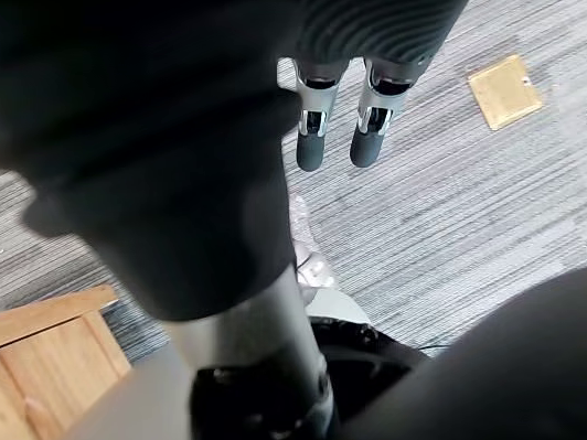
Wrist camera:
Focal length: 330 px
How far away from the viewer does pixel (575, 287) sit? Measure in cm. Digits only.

6.8

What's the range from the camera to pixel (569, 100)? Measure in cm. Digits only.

71.8

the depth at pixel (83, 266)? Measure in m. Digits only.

0.670

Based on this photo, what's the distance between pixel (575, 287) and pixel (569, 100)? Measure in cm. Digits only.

87.3

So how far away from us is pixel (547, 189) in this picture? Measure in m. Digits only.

0.716

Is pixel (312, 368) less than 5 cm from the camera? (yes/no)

No

